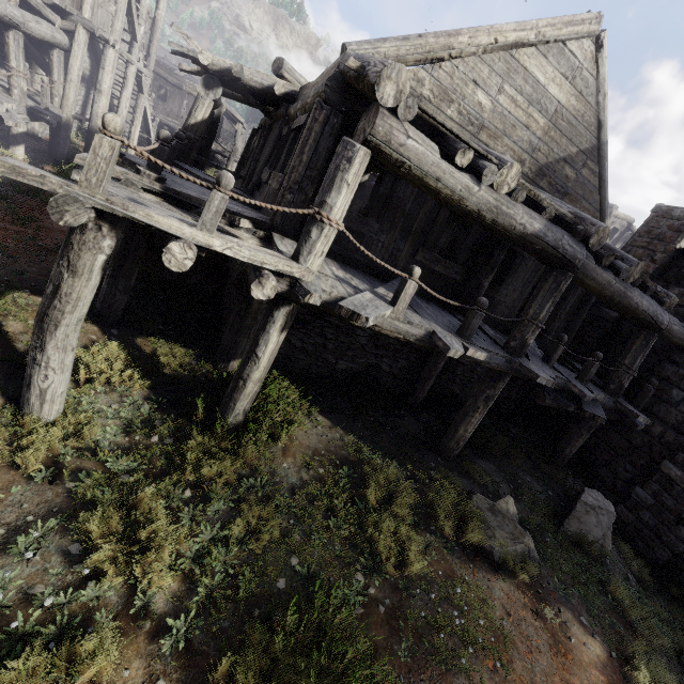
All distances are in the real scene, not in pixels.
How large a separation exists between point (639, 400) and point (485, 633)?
8.36 metres

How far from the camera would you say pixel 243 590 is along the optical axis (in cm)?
370

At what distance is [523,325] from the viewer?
21.4 feet

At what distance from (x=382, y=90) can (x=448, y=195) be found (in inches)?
63.6

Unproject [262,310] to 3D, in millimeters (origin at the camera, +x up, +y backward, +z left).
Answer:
(622, -6742, 1570)

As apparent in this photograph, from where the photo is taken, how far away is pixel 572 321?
10.2m

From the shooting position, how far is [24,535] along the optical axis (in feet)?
10.8

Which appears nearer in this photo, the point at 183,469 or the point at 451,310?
the point at 183,469

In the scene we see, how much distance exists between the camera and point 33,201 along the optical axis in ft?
29.9

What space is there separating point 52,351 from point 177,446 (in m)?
1.95

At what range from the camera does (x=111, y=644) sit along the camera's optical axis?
2760 millimetres

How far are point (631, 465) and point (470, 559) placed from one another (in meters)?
7.61

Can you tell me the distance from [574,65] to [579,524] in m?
9.19

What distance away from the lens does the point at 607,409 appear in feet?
28.5

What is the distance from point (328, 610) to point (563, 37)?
399 inches

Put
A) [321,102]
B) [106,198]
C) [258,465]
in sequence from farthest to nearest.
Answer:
[321,102] > [258,465] > [106,198]

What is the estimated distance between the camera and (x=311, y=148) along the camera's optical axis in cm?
575

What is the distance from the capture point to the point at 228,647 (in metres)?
3.16

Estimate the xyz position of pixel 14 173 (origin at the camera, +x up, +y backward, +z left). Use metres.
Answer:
(1.55, -3.15, 3.02)

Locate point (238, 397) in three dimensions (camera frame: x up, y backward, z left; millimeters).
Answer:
(-815, -5066, 1528)

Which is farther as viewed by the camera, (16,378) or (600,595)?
(600,595)

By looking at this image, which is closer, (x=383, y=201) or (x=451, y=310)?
(x=383, y=201)

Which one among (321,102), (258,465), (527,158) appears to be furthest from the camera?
(527,158)
